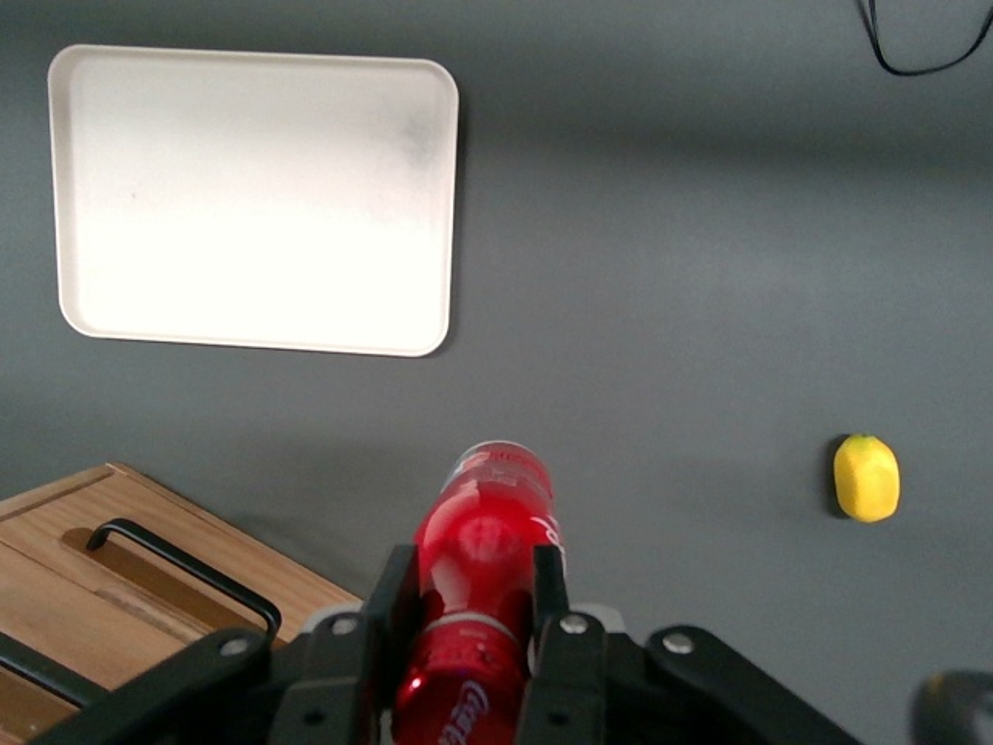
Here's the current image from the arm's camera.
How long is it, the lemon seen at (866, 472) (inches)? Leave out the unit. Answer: 3
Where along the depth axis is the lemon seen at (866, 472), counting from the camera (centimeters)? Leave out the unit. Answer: 53
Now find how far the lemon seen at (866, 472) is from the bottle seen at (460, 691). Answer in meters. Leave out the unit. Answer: 0.53
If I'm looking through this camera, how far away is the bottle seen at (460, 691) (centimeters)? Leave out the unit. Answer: 11
